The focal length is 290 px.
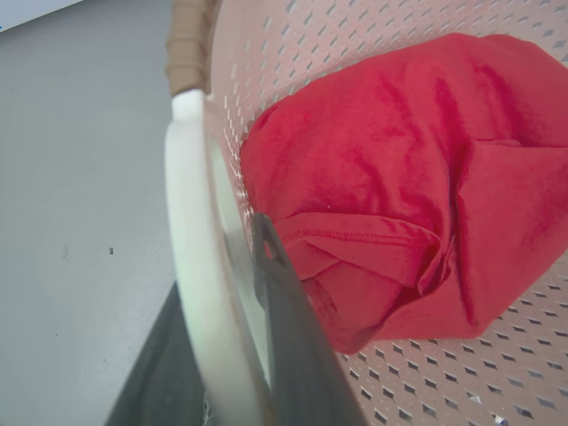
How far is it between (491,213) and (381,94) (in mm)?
128

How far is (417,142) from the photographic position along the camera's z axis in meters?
0.251

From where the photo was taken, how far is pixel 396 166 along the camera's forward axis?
9.78 inches

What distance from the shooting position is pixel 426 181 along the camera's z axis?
0.248 meters

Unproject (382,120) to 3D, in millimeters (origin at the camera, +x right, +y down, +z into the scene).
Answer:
(81, -77, 247)

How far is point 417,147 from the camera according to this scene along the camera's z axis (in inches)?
9.88

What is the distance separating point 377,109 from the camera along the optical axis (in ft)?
0.802

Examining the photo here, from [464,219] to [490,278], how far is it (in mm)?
53

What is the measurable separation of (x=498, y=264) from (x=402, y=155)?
116 millimetres

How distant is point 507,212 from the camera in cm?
24.5

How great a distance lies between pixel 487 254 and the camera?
0.247 metres

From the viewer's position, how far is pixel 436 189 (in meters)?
0.246

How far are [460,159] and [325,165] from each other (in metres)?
0.115

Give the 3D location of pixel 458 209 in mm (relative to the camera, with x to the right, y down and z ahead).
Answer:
(140, -4, 249)

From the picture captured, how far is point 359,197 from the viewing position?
245 mm

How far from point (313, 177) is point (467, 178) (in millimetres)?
120

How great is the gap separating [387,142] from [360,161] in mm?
28

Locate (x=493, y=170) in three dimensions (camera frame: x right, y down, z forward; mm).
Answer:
(160, -33, 236)
